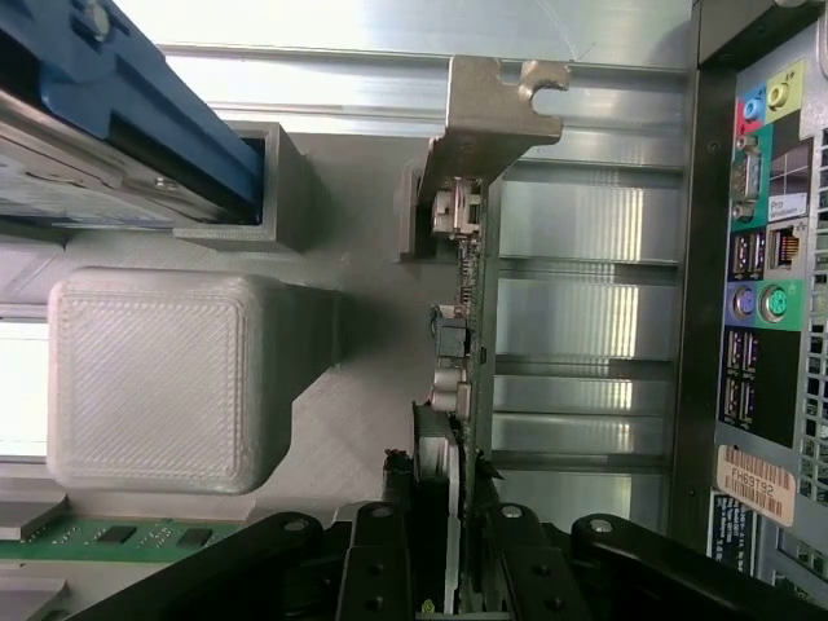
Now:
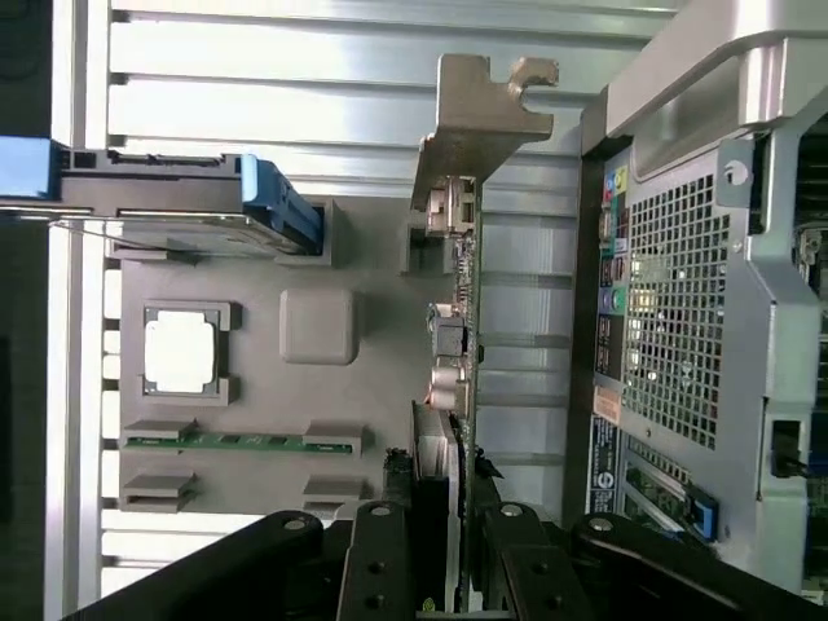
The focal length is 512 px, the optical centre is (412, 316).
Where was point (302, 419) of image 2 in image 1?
[240, 495]
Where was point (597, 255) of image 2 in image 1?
[721, 230]
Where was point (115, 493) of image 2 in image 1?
out of view
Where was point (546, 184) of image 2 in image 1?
[629, 118]
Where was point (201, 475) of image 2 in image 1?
[73, 589]
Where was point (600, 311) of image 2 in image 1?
[730, 321]
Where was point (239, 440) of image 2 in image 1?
[131, 538]
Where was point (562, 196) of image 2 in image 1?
[656, 136]
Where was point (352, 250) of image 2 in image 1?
[321, 222]
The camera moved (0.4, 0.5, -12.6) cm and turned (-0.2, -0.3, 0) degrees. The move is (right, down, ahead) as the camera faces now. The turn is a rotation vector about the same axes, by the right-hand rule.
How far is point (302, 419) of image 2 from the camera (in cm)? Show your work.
Same point in image 1: (240, 495)
Lens distortion: small
Without the rotation = (240, 495) rotated by (0.2, 0.3, 0) degrees = (243, 493)
Parallax in y = 493 - 419 = 74 px
Pixels from centre = 493 - 316 = 177 px
Depth = (focal length * move down - pixels from centre * move ahead) / parallax = (512 * 0.5 - 177 * (-12.6)) / 74 = (256 - (-2230.2)) / 74 = 2486.2 / 74 = 33.6 cm
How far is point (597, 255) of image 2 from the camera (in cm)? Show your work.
Same point in image 1: (721, 230)
Lens distortion: small
Without the rotation = (721, 230) rotated by (0.2, 0.3, 0) degrees = (725, 228)
Parallax in x = 725 - 597 = 128 px
Pixels from centre = 725 - 412 = 313 px
Depth = (focal length * move right - pixels from centre * move ahead) / parallax = (512 * 0.4 - 313 * (-12.6)) / 128 = (204.8 - (-3943.8)) / 128 = 4148.6 / 128 = 32.4 cm
